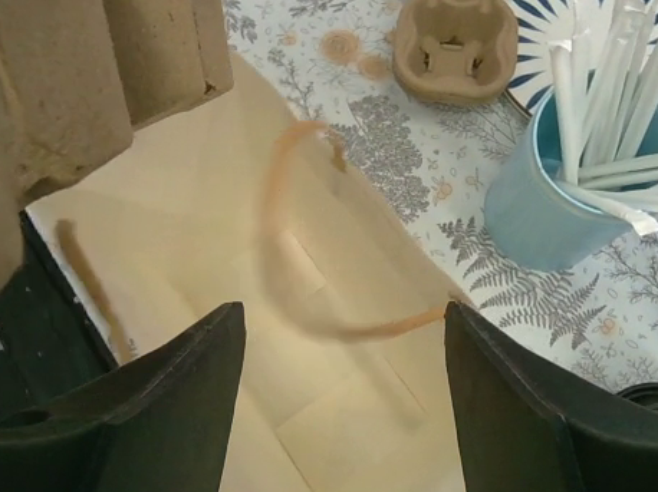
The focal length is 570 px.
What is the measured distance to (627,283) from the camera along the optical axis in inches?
18.89

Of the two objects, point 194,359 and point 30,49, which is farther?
point 194,359

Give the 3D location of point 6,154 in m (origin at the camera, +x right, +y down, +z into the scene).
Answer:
(-0.039, -0.011, 0.069)

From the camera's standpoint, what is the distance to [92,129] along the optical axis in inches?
3.50

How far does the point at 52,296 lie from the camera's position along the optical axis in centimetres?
51.2

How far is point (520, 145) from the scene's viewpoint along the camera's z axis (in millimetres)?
382

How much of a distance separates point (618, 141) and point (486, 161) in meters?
0.140

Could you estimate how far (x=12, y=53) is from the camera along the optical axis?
0.072 meters

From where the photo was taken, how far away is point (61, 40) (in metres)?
0.080

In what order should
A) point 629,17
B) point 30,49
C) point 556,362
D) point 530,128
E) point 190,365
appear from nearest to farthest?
1. point 30,49
2. point 190,365
3. point 629,17
4. point 530,128
5. point 556,362

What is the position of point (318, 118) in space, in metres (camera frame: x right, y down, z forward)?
(-0.010, -0.122, 0.538)

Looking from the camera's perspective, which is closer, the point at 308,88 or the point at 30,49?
the point at 30,49

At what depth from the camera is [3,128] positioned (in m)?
0.069

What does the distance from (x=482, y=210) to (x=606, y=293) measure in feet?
0.423

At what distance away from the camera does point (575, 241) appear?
403 mm

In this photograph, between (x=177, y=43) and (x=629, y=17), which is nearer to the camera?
(x=177, y=43)

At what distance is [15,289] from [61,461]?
0.527 meters

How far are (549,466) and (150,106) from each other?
123mm

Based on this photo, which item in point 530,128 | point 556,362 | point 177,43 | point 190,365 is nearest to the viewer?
point 190,365

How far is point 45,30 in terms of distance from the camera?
77 mm

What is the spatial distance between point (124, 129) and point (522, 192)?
340mm

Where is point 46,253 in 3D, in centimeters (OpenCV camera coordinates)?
(-25.8, 0.7, 52.3)

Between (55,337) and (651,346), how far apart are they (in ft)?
1.689
